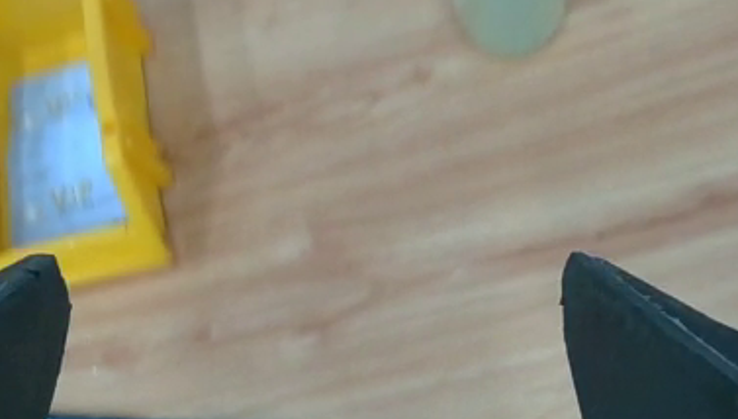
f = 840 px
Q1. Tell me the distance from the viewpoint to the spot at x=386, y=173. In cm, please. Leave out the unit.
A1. 44.7

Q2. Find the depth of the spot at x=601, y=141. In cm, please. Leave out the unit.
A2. 43.1

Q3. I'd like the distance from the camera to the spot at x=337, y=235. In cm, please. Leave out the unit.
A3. 44.2

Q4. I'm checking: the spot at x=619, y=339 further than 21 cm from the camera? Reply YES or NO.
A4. NO

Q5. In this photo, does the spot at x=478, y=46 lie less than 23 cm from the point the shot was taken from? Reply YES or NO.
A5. NO

